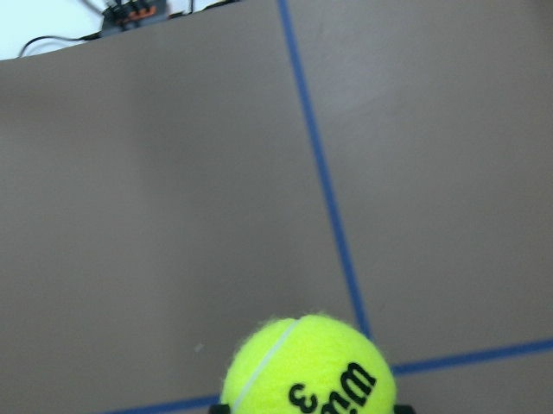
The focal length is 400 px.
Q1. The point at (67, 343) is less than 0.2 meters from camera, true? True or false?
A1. false

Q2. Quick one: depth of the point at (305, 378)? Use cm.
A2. Depth: 13 centimeters.

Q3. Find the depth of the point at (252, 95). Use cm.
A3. Approximately 39 centimeters.

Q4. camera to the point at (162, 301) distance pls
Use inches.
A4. Around 14 inches.

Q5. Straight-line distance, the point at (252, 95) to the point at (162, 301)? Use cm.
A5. It's about 22 centimeters.

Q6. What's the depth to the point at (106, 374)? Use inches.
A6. 14 inches.

